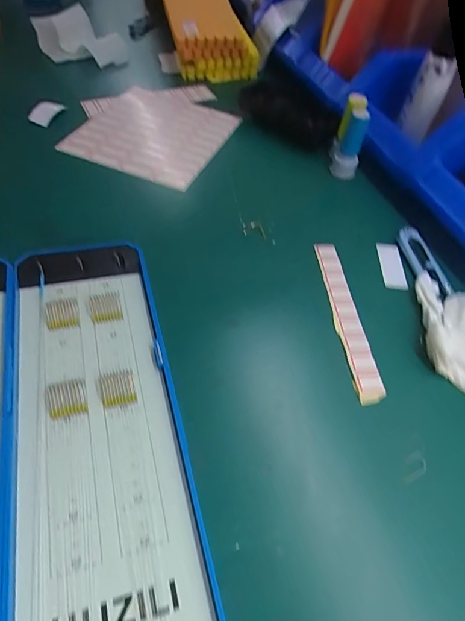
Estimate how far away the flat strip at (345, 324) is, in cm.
29.3
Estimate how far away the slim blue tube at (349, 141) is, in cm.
38.4
